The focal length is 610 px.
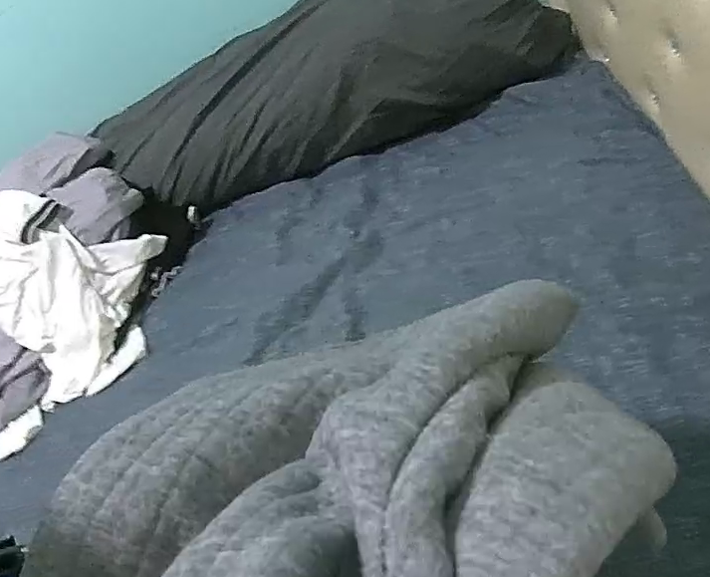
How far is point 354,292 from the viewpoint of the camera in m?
0.703

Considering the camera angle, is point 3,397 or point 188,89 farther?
point 188,89

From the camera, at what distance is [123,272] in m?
0.895

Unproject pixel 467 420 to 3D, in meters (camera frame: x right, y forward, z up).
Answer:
(0.024, 0.128, -0.028)

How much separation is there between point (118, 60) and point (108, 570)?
1.241 metres

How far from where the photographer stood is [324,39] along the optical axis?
0.912m

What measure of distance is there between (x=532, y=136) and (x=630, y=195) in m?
0.211

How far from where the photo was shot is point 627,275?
1.705ft

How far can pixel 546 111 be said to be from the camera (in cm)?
80.7

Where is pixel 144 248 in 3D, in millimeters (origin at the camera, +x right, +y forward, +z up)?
(-324, 912, 70)

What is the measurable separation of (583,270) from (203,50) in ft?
3.083

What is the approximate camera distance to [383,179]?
0.878m

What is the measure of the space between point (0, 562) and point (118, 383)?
62.0 centimetres

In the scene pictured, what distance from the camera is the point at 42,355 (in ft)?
2.775

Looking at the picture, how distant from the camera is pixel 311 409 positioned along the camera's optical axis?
0.186 m

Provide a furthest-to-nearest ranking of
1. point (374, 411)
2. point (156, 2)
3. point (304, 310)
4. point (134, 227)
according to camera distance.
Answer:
1. point (156, 2)
2. point (134, 227)
3. point (304, 310)
4. point (374, 411)

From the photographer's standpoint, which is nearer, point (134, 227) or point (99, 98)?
point (134, 227)

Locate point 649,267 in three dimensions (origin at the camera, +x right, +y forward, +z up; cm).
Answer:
(26.6, 51.5, 2.6)

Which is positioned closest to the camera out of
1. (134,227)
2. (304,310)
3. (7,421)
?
(304,310)

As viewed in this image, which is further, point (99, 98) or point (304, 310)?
point (99, 98)

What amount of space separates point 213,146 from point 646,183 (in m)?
0.662

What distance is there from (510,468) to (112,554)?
133mm

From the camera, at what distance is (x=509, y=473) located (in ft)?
0.367
